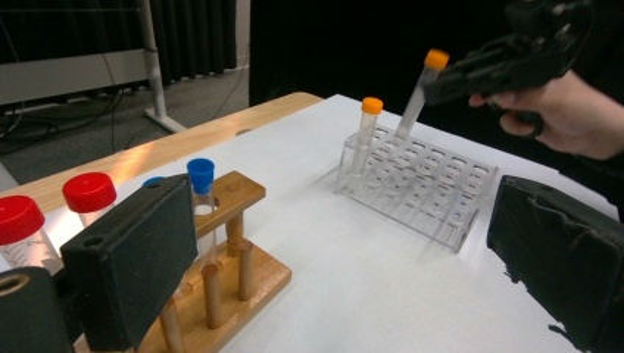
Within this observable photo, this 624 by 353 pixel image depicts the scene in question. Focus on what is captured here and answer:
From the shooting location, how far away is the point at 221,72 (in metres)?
2.53

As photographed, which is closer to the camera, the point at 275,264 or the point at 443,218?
the point at 275,264

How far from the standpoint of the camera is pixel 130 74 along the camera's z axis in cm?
157.8

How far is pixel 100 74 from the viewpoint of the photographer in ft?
4.83

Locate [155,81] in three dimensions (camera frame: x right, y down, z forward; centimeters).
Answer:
(-80.7, -49.3, 163.7)

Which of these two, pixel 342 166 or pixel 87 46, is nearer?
pixel 342 166

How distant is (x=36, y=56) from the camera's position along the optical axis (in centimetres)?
154.8

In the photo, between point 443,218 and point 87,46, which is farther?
point 87,46

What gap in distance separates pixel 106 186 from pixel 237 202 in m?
0.09

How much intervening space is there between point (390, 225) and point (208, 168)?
22.9 cm

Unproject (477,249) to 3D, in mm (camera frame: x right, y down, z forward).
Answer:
(178, 78, 342)

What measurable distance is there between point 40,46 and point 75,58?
37.3cm

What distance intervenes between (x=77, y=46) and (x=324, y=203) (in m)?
1.93

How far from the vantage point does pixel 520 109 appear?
0.35 meters

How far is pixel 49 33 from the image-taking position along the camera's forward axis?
1557mm

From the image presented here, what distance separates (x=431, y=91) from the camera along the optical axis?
33.2 cm

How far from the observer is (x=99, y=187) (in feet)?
0.50
